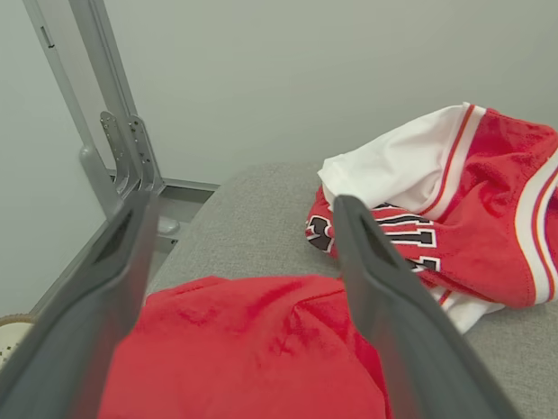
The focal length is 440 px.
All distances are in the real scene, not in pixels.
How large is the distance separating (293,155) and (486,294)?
1.485ft

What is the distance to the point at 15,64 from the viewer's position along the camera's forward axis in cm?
55.8

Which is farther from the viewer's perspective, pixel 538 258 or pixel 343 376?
pixel 538 258

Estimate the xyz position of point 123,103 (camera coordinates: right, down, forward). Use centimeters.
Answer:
(-26.5, -18.2, 72.1)

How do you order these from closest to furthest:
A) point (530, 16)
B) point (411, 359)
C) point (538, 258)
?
1. point (411, 359)
2. point (538, 258)
3. point (530, 16)

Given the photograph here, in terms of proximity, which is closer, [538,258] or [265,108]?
[538,258]

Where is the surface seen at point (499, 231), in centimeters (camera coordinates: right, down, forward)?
(13.7, 1.3, 29.0)

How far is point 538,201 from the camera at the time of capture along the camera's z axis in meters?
0.308

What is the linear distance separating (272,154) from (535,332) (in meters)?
0.477

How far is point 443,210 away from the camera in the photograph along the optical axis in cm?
32.2

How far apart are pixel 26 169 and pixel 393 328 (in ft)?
2.181

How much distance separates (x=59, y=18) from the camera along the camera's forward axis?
0.578 m

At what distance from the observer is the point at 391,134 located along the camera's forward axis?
328 millimetres

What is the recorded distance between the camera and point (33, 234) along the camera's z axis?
0.643 m

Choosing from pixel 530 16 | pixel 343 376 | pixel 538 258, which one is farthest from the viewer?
pixel 530 16

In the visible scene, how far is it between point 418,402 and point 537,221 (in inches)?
10.86

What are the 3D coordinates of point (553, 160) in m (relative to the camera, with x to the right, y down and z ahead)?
(0.184, -0.033, 0.312)

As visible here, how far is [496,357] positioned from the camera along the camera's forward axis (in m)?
0.286

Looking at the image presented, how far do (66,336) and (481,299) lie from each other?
0.902 ft

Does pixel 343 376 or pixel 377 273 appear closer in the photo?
pixel 377 273

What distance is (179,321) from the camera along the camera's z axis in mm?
302

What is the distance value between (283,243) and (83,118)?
1.612ft

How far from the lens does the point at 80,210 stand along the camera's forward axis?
0.734 metres
